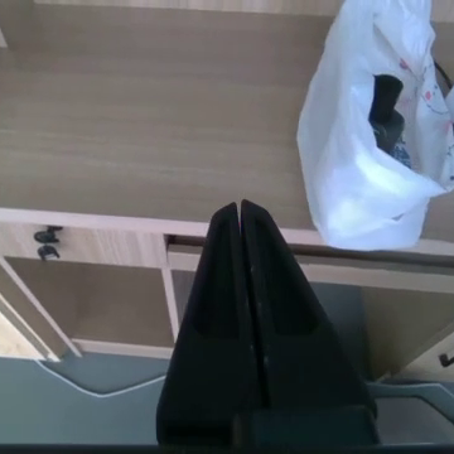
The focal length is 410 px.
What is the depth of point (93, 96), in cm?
61.8
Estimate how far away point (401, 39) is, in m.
0.58
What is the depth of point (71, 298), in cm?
100.7
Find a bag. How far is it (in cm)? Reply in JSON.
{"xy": [370, 188], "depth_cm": 39.2}
